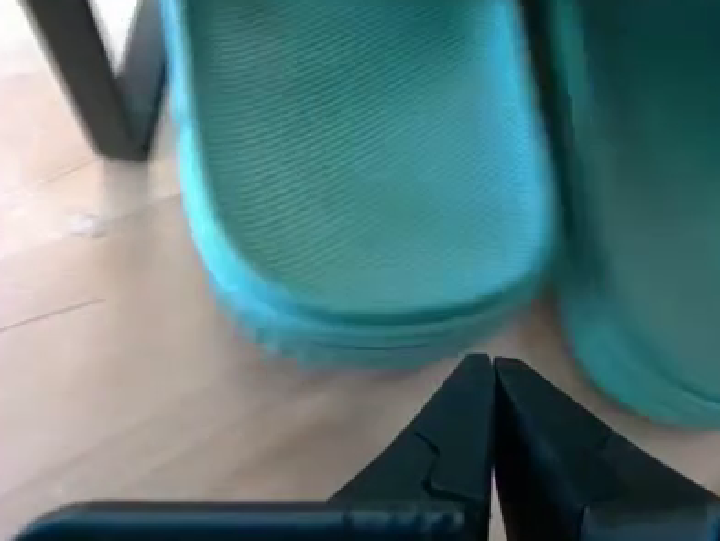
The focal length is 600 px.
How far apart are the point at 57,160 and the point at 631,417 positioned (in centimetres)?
15.1

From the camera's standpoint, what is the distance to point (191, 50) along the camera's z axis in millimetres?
127

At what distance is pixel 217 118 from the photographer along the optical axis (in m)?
0.122

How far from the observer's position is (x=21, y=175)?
14.4 cm

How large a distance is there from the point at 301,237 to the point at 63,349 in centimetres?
5.7

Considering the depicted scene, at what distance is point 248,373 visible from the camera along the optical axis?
0.134m

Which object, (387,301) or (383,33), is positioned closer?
(387,301)

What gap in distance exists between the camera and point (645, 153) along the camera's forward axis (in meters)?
0.145

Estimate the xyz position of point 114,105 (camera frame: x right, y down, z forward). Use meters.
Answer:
(-0.048, -0.033, 0.127)

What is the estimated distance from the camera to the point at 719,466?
0.461 feet

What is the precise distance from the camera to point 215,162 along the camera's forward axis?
11.9cm

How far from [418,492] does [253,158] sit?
0.080 meters

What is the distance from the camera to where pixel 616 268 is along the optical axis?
130 mm

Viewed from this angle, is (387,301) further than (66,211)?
No

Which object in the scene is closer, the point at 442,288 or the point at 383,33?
the point at 442,288

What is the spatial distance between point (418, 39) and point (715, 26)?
0.322 ft

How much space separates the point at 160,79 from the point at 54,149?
29 millimetres

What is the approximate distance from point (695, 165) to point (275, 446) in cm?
12.6

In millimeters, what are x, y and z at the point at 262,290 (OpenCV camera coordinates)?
(-17, 4, 110)

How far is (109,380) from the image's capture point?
131 millimetres

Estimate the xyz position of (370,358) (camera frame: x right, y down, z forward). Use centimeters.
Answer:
(0.3, 1.8, 11.9)
